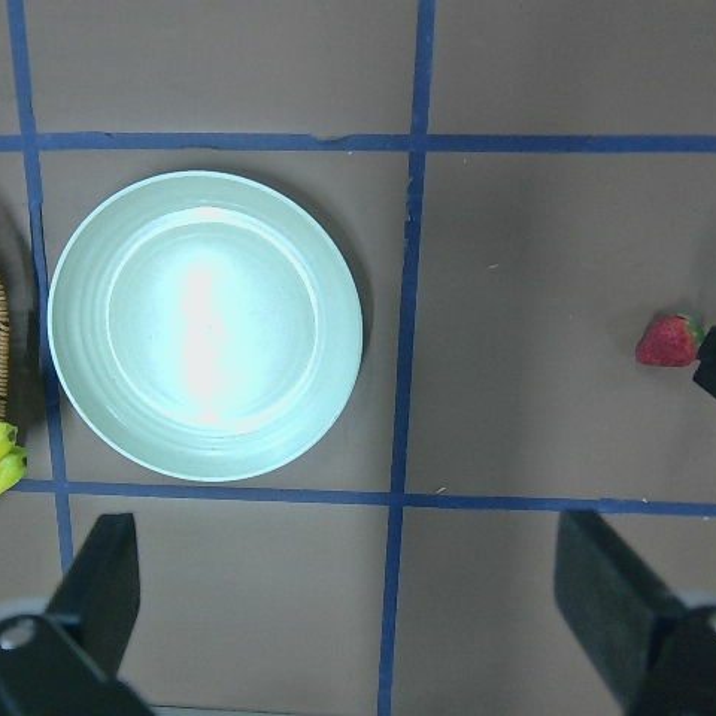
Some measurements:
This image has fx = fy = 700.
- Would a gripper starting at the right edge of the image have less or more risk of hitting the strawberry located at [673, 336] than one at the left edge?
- More.
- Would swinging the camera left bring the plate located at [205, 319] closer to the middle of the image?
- Yes.
